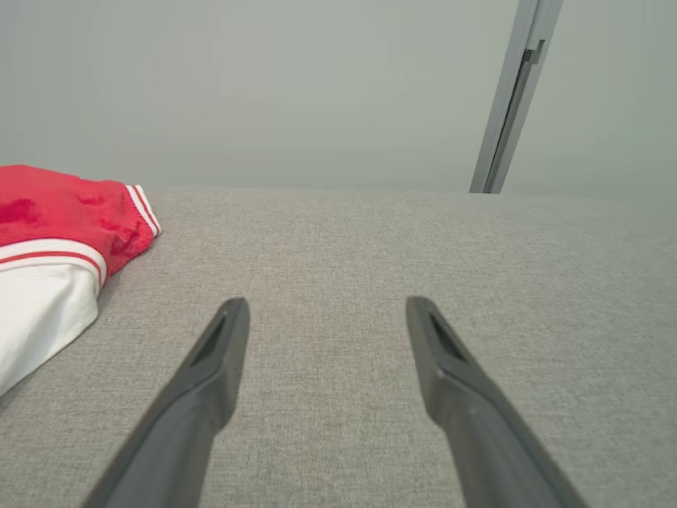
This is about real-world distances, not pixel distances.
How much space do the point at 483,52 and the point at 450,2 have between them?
0.301 feet

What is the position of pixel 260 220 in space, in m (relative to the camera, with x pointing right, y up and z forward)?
(-0.068, 0.029, 0.352)

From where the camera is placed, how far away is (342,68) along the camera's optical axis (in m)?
0.63

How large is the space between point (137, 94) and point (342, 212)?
1.506 feet

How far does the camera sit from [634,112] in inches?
27.17

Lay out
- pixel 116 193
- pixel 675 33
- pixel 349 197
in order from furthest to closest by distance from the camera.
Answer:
pixel 675 33, pixel 349 197, pixel 116 193

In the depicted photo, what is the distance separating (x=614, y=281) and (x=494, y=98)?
0.47 meters

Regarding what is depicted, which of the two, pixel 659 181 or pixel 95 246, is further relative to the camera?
pixel 659 181

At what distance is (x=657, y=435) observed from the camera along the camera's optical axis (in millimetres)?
181

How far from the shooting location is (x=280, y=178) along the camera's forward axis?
28.14 inches

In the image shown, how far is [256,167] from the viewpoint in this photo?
2.313 feet

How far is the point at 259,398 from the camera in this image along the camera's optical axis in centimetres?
18.9

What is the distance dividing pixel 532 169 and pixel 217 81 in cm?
57.1

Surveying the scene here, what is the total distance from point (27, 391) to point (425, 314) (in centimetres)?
20.5

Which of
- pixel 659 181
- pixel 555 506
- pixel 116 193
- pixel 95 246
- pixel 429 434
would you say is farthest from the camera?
pixel 659 181

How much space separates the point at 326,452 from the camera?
16.8cm

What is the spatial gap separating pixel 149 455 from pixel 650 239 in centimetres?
43.1

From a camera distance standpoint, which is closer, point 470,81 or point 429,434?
point 429,434

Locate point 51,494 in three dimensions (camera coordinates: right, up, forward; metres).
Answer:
(-0.116, -0.097, 0.149)

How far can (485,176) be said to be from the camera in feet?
2.44

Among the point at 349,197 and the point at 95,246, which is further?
the point at 349,197

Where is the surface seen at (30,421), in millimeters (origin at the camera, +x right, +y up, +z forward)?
(-143, -77, 174)

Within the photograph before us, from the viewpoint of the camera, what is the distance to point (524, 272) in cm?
29.0
